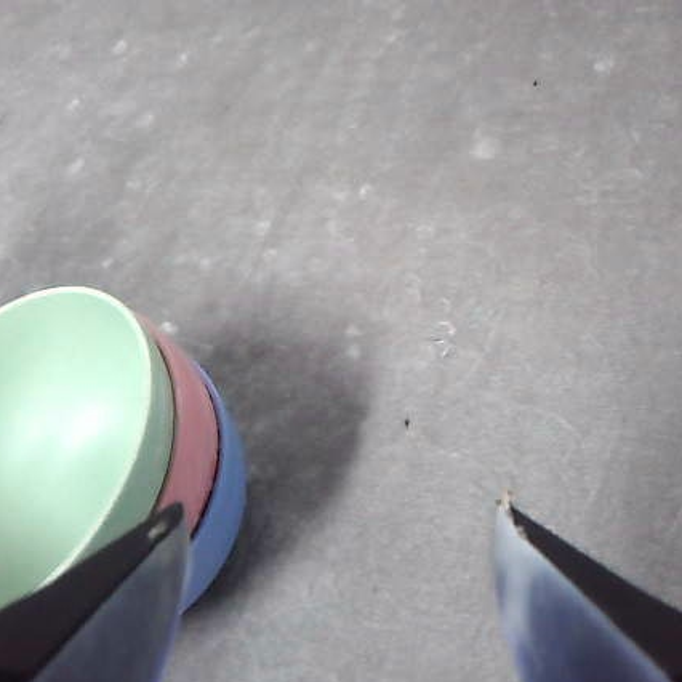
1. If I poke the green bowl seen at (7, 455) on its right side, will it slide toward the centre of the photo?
no
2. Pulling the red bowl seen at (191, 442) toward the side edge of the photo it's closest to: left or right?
left
